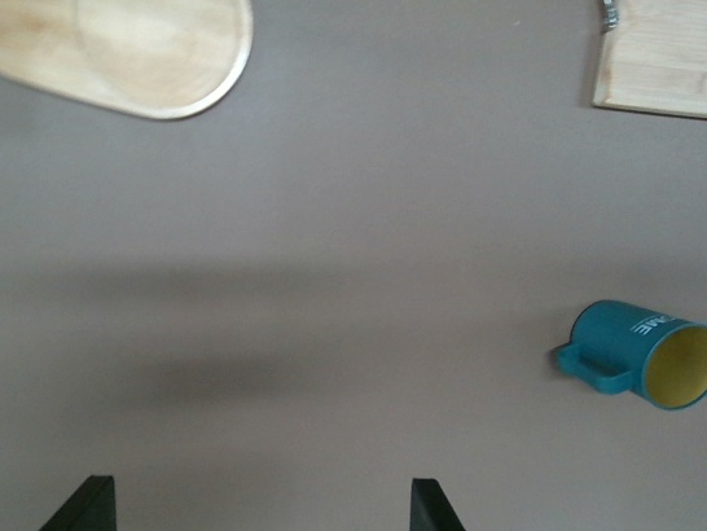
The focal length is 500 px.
### Suppose a fan blew on the cup from the side that faces the centre of the picture. Which way would it get pushed, left or right?
Right

### To tow the cup toward the nearer side edge of the picture, do you pull it right?
Yes

### Which way should the wrist camera pan, left or right, to bring the teal handle to the middle of the image?
Right

